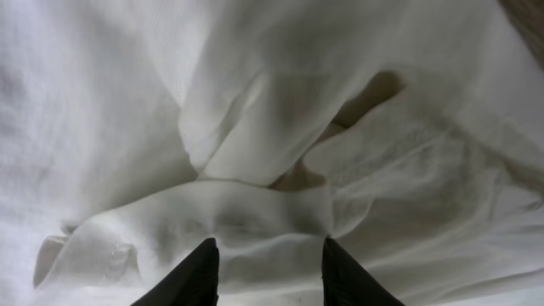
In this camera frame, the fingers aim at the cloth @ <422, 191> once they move up.
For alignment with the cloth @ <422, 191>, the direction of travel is right.
